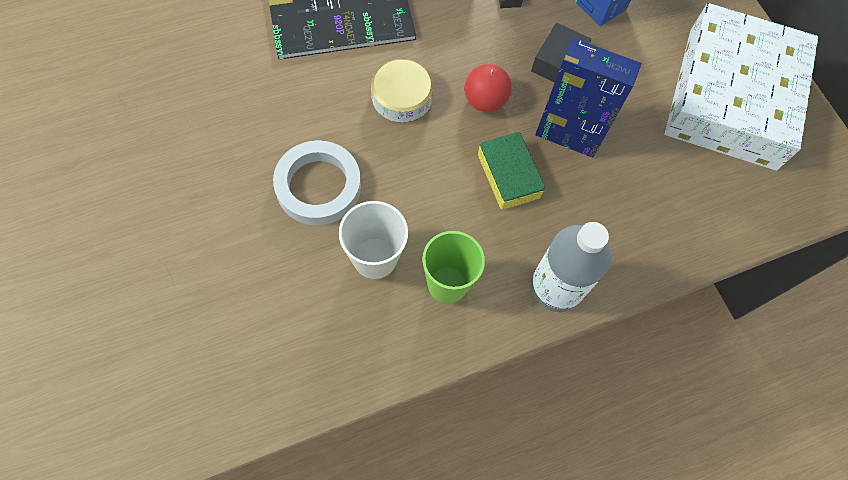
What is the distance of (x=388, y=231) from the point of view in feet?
2.780

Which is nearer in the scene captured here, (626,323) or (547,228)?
(547,228)

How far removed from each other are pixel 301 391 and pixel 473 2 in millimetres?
619

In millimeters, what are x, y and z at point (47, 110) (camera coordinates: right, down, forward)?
(-509, -175, 926)

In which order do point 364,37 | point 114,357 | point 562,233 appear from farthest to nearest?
1. point 364,37
2. point 114,357
3. point 562,233

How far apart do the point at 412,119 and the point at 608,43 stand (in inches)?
12.70

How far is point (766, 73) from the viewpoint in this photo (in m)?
0.927

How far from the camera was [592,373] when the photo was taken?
1493 mm

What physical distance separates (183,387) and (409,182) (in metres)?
0.377

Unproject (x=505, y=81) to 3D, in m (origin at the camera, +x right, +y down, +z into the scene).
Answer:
(0.108, -0.211, 0.911)

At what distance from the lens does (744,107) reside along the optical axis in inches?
35.63

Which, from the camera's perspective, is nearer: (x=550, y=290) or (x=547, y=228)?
(x=550, y=290)

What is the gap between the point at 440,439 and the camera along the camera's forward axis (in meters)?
1.426

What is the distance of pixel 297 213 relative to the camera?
85.9cm

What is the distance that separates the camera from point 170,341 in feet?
2.676

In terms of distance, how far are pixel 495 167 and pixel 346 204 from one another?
19.8cm

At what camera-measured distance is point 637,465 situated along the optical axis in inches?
56.07
